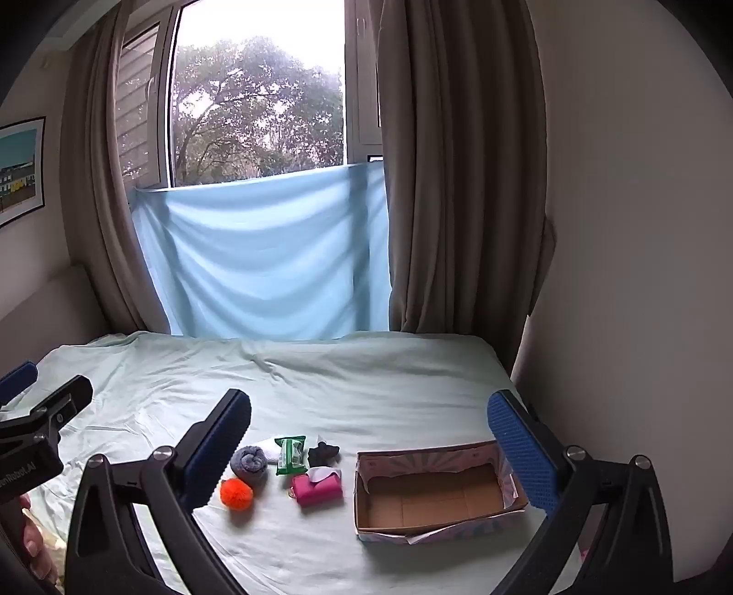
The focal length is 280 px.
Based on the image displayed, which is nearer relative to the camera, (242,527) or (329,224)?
(242,527)

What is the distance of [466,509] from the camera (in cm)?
44.8

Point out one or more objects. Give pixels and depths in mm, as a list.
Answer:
- grey rolled cloth (250, 462): 509 mm
- empty open cardboard box (435, 499): 481 mm
- orange pompom (236, 493): 441 mm
- black cloth (323, 453): 584 mm
- pink pouch (319, 489): 491 mm
- green tissue pack (291, 456): 556 mm

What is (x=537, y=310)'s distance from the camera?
2.862 ft

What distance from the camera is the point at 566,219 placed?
661 millimetres

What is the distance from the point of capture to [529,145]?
68.6cm

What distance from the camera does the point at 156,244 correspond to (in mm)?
1048

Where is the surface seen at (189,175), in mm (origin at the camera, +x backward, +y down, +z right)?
(-952, -607, -783)

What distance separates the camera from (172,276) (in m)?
1.128

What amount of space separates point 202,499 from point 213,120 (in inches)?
52.08

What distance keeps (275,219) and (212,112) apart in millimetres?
599

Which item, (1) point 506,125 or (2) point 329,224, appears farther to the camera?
(2) point 329,224

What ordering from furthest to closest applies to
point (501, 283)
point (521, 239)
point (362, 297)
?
point (362, 297) > point (501, 283) > point (521, 239)

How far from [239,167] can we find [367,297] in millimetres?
780

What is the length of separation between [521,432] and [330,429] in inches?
25.98

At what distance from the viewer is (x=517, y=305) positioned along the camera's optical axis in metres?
0.933

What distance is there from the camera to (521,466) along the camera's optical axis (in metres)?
0.080

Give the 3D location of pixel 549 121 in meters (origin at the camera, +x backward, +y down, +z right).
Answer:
(-0.613, -0.625, 0.594)
